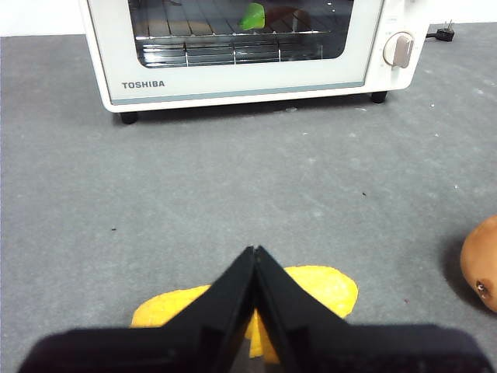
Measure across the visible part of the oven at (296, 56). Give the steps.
Real size: about 35.3 cm
Edge pixels: (92, 56), (418, 56)
Size in pixels = 418 - 92 = 326 px
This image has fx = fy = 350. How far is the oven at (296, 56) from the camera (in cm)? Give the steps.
Depth = focal length * real size / size in pixels = 350 * 35.3 / 326 = 37.9 cm
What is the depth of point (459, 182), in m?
0.345
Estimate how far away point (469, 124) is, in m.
0.436
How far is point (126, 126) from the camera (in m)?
0.404
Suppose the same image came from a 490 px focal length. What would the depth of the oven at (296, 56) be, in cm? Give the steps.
Depth = focal length * real size / size in pixels = 490 * 35.3 / 326 = 53.1 cm
